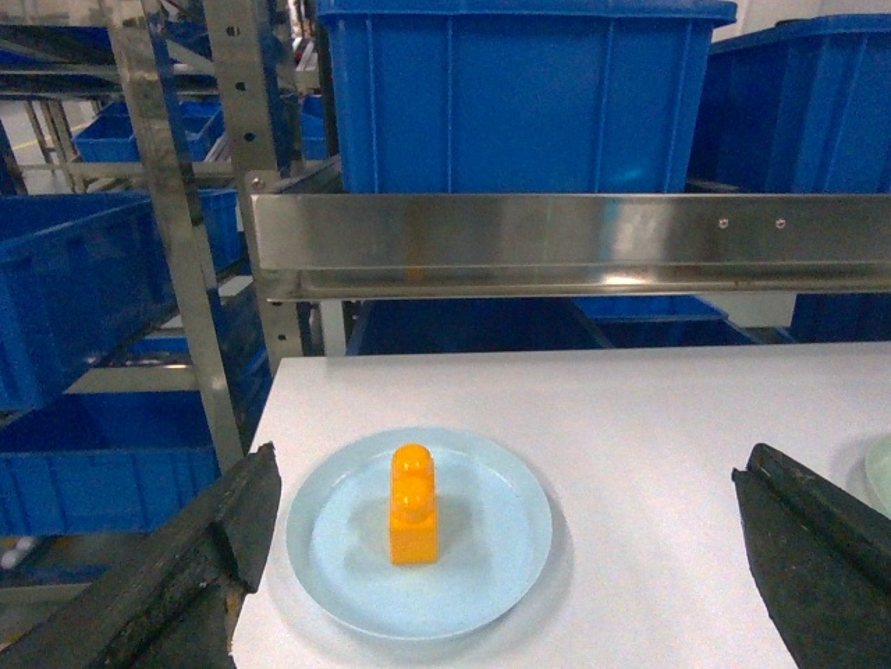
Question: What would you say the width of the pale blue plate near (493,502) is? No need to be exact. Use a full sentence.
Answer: Measured across, the pale blue plate near (493,502) comes to 179 mm.

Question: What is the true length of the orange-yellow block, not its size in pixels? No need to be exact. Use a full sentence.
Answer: Taking its longest dimension, the orange-yellow block measures about 78 mm.

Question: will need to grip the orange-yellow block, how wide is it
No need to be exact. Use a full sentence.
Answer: The span of the orange-yellow block from edge to edge is 27 mm.

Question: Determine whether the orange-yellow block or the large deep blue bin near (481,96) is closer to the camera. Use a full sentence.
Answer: Comparing the orange-yellow block with the large deep blue bin near (481,96), the nearer to the camera is the orange-yellow block.

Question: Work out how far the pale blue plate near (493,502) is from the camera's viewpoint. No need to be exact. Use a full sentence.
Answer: The distance from the camera to the pale blue plate near (493,502) is 422 mm.

